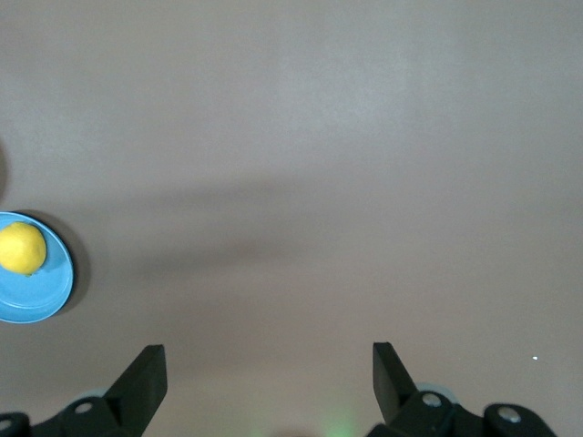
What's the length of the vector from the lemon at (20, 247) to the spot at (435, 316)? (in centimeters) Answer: 70.3 centimetres
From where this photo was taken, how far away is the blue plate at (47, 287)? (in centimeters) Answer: 61.7 centimetres
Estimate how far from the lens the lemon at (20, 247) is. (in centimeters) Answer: 55.1 centimetres
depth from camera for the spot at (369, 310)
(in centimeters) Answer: 62.9 centimetres
